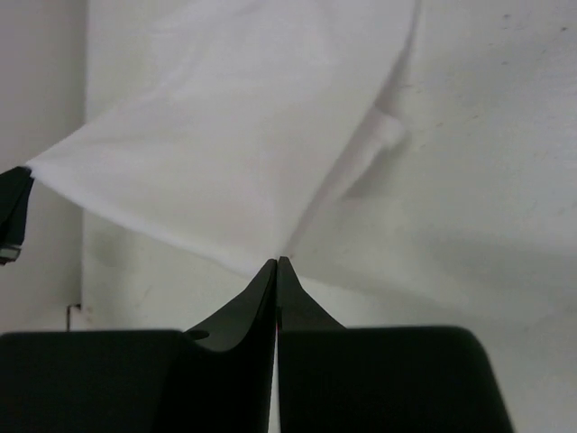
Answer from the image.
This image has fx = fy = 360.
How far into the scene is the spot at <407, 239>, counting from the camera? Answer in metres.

0.218 metres

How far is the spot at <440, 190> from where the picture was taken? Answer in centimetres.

20.4 centimetres

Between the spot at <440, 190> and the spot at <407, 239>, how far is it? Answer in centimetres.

3.5 centimetres

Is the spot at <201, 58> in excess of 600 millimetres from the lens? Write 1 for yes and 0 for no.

0

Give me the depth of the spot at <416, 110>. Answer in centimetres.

21.4 centimetres

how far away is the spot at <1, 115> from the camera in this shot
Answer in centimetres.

60.4 centimetres

